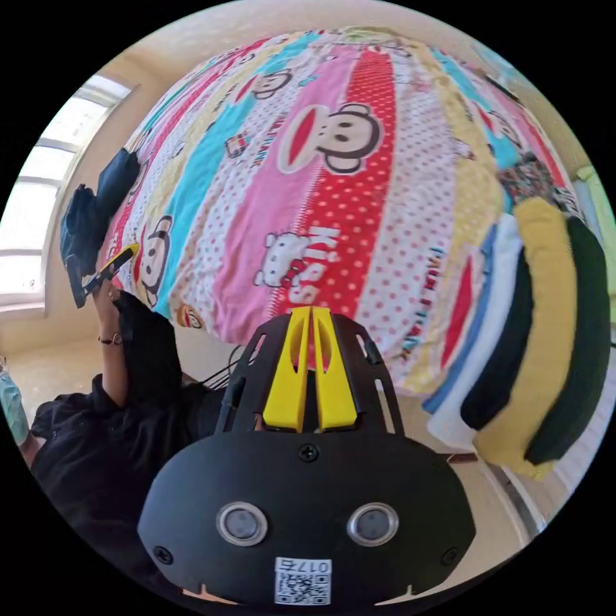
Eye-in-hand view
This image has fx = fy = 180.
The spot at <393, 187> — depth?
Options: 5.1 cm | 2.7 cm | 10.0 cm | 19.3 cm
19.3 cm
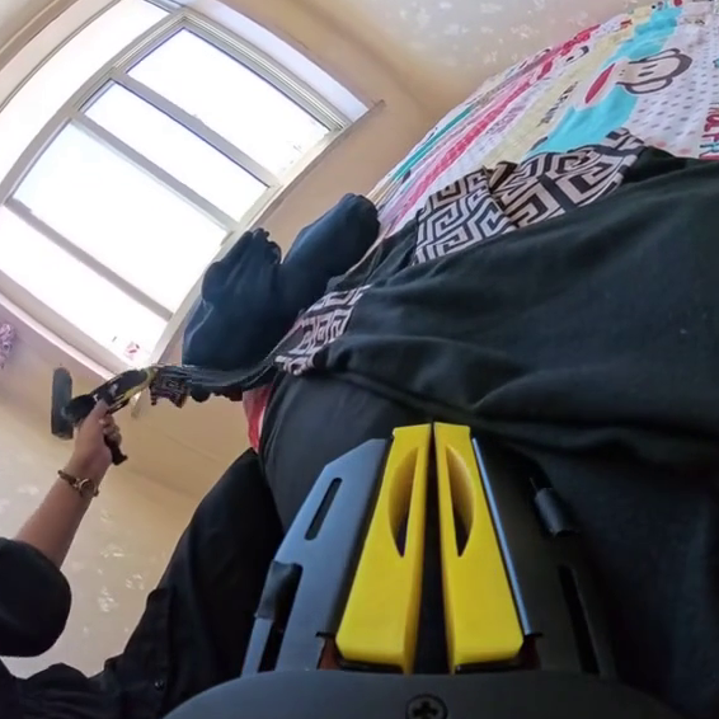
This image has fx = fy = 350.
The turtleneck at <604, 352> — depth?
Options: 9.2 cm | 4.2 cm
9.2 cm
